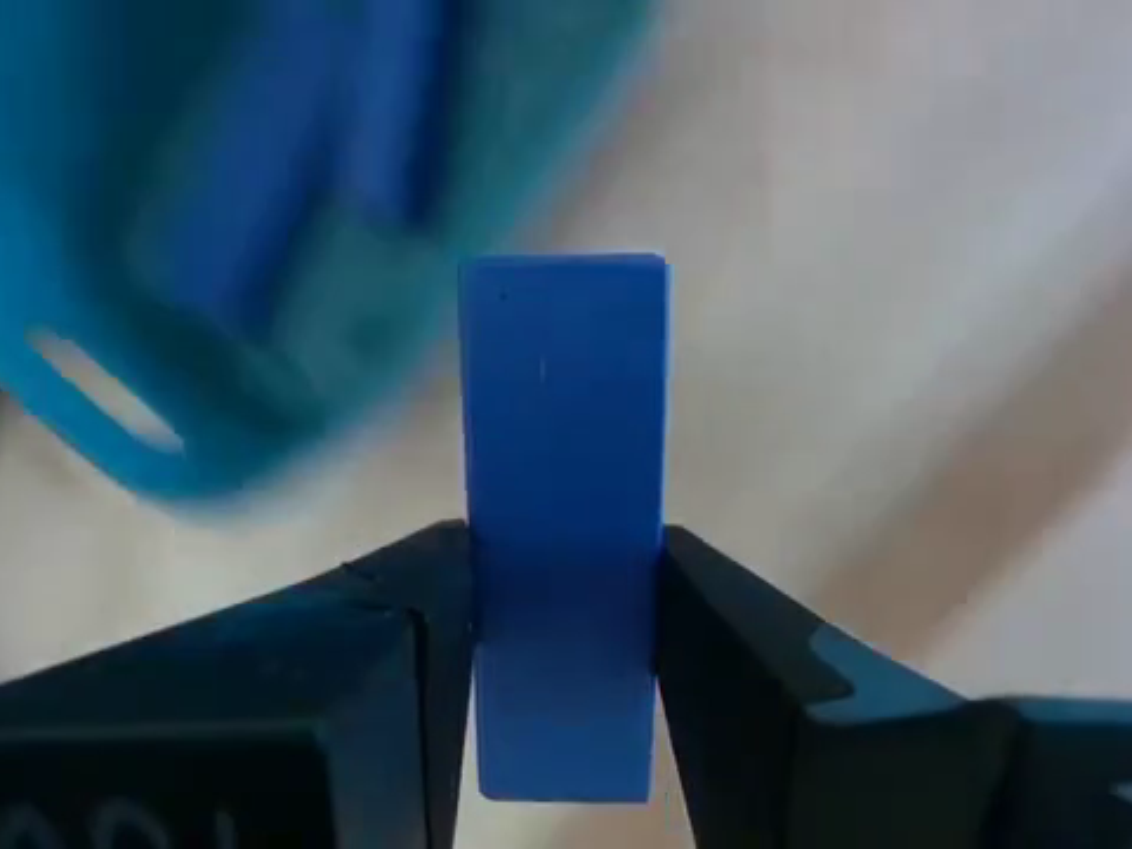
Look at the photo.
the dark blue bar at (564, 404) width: 0.9 in
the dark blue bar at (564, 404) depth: 3.6 in
